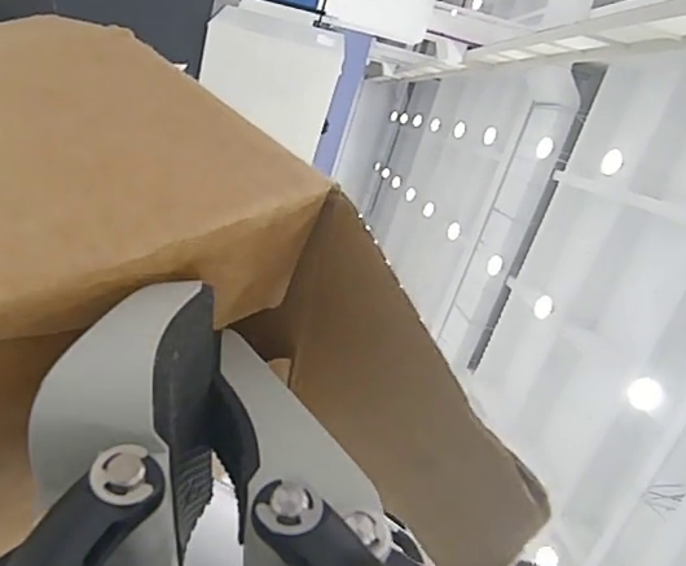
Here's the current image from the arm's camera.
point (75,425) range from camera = 3.4 inches
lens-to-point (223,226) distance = 4.6 inches
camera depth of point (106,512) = 2.9 inches
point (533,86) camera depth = 288.2 inches
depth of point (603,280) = 231.6 inches
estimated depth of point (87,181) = 4.6 inches
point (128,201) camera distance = 4.5 inches
